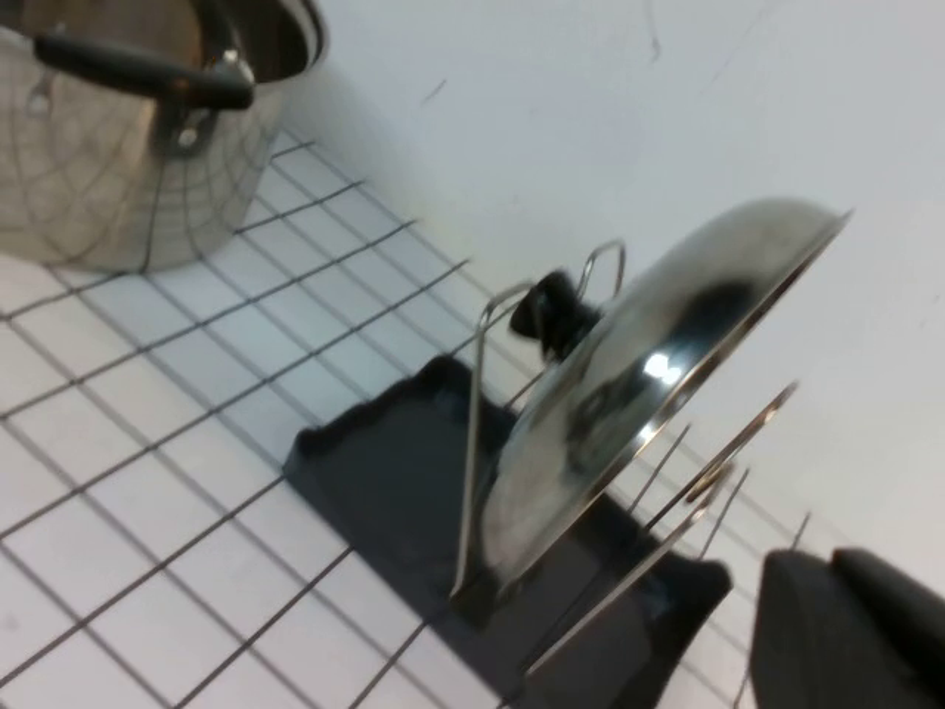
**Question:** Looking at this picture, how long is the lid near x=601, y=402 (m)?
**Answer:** About 0.157 metres, I think.

